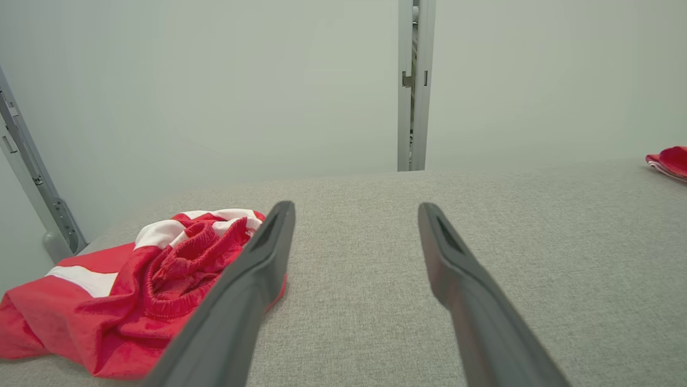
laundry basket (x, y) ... not in frame
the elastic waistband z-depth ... 24.7 centimeters
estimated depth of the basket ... not in frame
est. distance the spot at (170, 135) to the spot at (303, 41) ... 42.3 centimeters
